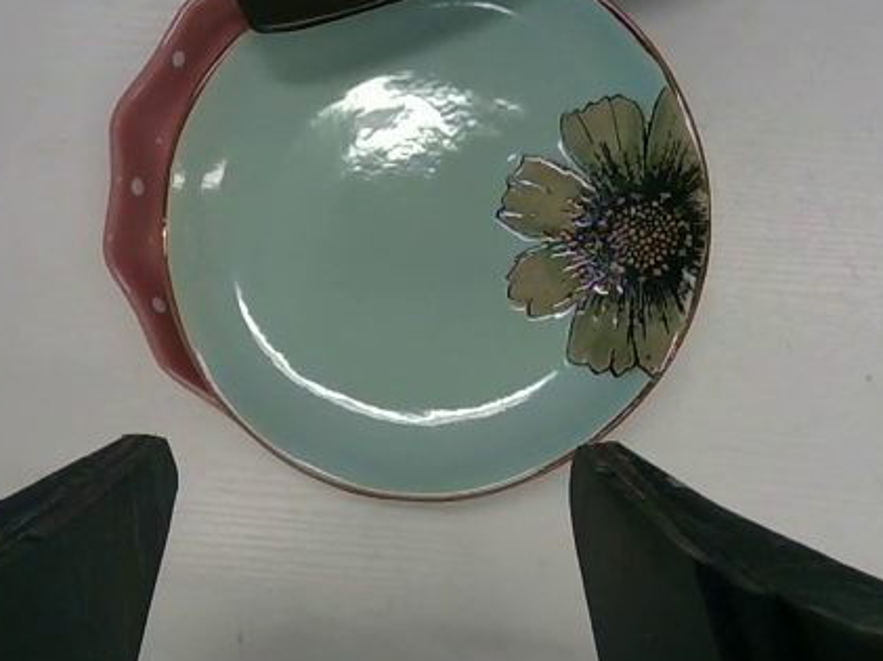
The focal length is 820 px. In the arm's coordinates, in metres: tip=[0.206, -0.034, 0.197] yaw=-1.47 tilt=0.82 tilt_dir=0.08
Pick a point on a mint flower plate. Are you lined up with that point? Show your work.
Mint flower plate: pixel (410, 231)
Spot straight below the gripper: (377, 379)
Error right in the image: about 0.013 m
Error up in the image: about 0.055 m
Image right, in the arm's axes = (cos(yaw), sin(yaw)) = (cos(-1.47), sin(-1.47)) = (0.101, -0.995)
Image up, in the arm's axes = (-sin(yaw), cos(yaw)) = (0.995, 0.101)
Move = error right * image right + error up * image up = 0.013 * (0.101, -0.995) + 0.055 * (0.995, 0.101) = (0.056, -0.007) m
Target = tip + move = (0.206, -0.034) + (0.056, -0.007) = (0.262, -0.041) m
Length of the move = sqrt(0.056^2 + (-0.007)^2) = 0.056 m
Lined up (within 0.02 m)? 0.056 >= 0.02, so no
